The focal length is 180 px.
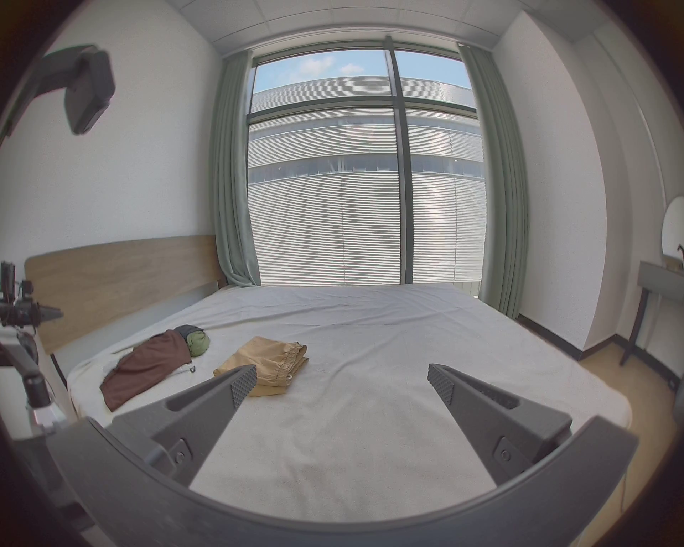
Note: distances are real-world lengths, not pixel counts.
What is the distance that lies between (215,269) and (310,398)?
1.458 metres

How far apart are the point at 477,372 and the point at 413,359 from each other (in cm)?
20.2

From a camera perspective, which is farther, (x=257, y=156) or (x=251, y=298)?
(x=257, y=156)

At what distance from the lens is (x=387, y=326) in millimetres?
783

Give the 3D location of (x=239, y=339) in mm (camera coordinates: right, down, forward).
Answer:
(-436, 276, 699)

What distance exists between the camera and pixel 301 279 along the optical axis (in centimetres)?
162.1

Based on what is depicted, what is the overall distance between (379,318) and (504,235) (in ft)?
4.455

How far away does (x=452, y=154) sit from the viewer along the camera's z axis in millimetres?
1260

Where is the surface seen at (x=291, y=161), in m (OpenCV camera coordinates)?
(-0.428, -0.963, 1.396)

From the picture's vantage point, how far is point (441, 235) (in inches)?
55.72

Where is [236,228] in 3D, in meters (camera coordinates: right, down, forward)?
(-0.897, -0.392, 1.417)

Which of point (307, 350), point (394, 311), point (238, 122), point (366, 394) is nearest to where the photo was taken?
point (366, 394)

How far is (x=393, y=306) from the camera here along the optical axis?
3.279 ft

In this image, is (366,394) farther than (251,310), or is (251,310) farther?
(251,310)

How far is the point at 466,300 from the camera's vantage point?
1.015 m

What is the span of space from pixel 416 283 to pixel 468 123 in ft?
5.279

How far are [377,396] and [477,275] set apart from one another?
1549 millimetres

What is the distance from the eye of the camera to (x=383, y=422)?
12.94 inches

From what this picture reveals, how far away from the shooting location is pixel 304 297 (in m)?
1.241

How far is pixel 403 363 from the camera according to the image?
0.531m

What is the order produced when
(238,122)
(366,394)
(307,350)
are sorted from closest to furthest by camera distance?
(366,394)
(307,350)
(238,122)

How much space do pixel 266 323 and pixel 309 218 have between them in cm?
97.3

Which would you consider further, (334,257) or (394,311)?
(334,257)
